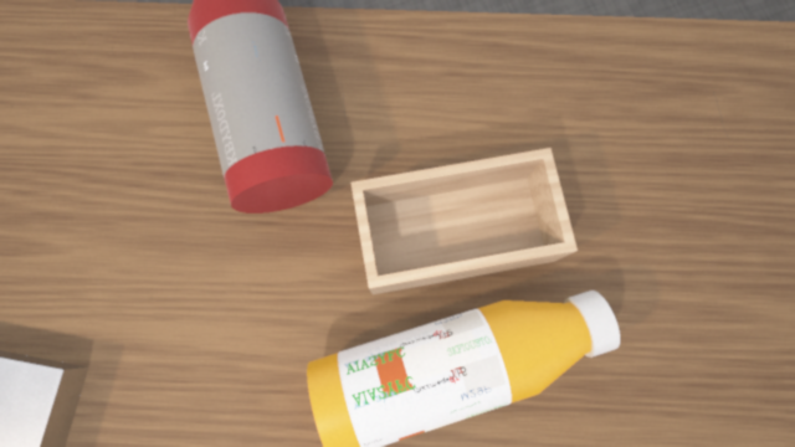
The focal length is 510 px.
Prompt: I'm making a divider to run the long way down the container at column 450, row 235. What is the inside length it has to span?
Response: Approx. 92mm.

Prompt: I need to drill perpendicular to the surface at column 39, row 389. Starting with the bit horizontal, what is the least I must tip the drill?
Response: Approx. 90°.

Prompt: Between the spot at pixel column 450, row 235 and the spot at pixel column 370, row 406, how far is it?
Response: Approx. 103mm.

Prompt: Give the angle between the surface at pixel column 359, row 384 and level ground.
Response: Approx. 19°.

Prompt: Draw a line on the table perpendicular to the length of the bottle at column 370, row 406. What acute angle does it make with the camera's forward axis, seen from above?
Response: Approx. 17°.

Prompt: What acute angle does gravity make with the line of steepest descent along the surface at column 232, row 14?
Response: Approx. 85°.

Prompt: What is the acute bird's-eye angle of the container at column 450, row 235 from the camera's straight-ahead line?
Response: Approx. 80°.

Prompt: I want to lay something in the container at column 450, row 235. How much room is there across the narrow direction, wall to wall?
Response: Approx. 44mm.

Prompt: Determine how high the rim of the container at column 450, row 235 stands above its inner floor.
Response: Approx. 33mm.

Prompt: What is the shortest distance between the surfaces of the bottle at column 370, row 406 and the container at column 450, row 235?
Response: Approx. 17mm.

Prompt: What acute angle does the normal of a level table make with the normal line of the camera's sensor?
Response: Approx. 13°.

